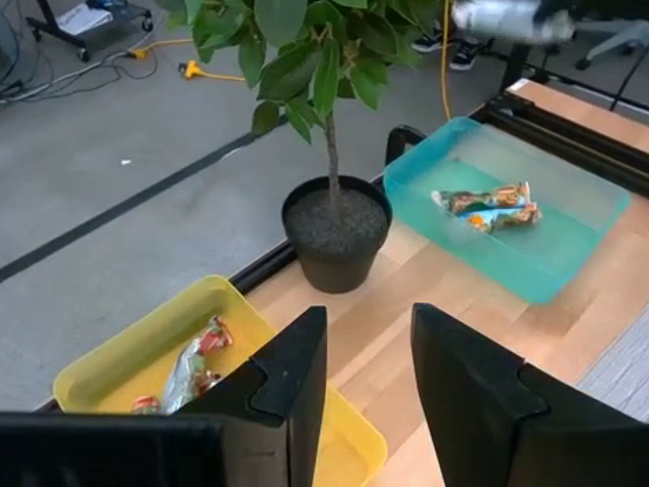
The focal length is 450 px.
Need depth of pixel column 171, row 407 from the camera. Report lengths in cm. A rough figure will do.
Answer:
42 cm
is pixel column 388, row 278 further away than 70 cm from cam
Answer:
No
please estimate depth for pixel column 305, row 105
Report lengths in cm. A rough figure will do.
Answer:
30 cm
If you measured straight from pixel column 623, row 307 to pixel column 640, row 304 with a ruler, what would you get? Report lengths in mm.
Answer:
22 mm
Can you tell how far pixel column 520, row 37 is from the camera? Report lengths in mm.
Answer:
475 mm
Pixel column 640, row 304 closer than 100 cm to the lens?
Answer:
Yes
